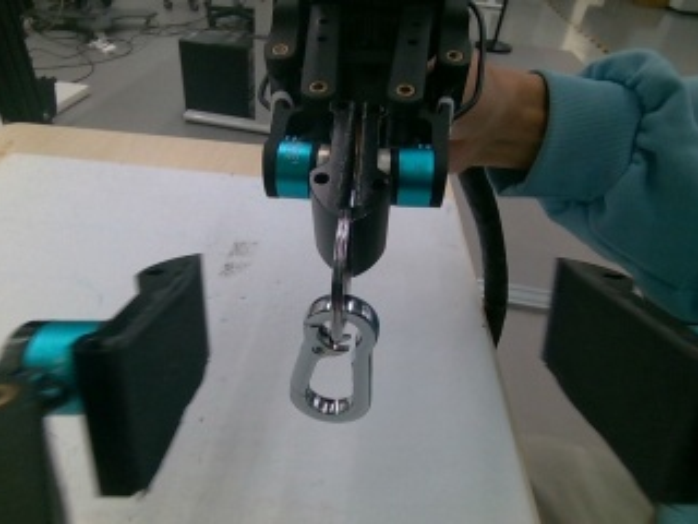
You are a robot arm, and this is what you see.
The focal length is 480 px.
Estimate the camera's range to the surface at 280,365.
332 mm

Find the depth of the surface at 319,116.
141 mm

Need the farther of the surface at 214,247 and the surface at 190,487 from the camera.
the surface at 214,247

